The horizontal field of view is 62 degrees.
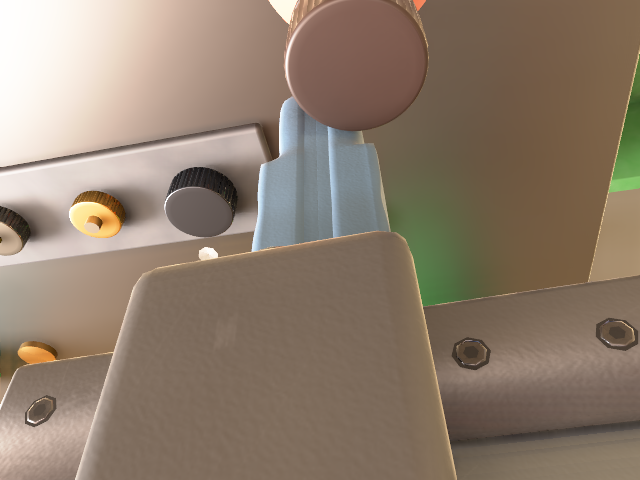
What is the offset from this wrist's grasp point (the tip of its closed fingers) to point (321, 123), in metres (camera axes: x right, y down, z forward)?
(-0.001, 0.004, -0.029)

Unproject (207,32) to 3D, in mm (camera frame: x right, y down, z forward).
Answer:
(-71, -132, 337)

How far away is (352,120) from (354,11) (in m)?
0.03

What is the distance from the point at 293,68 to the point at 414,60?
0.03 metres

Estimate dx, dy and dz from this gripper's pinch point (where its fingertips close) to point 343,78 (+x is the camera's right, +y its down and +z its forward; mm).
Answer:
(4, -5, -37)

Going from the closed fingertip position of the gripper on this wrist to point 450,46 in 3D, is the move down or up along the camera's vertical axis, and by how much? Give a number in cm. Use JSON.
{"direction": "up", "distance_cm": 9.3}

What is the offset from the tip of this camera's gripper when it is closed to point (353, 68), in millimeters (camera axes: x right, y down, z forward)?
(6, -6, -39)

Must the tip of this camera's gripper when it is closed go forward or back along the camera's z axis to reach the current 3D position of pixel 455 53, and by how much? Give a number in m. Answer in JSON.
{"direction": "forward", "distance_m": 0.188}

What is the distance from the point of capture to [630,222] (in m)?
1.34

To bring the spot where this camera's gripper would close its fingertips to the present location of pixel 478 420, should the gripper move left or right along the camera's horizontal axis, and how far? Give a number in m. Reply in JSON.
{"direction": "right", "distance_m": 0.017}

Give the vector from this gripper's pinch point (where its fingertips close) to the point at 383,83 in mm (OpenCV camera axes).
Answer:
(13, -4, -36)

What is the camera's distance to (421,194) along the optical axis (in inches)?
16.82

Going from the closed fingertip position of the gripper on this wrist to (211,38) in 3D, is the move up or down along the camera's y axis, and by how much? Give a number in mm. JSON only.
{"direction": "up", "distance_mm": 97}

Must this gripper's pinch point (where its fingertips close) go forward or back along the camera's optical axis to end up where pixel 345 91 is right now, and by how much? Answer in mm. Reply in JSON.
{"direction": "back", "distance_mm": 35}

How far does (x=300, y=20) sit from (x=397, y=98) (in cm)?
2.8

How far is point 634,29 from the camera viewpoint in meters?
0.33

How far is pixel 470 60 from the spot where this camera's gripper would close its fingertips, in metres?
0.23

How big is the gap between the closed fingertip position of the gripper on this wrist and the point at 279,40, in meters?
0.21

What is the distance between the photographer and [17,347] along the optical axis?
59.4cm

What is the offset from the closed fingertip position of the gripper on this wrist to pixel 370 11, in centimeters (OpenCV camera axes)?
(0.9, -1.5, -4.7)
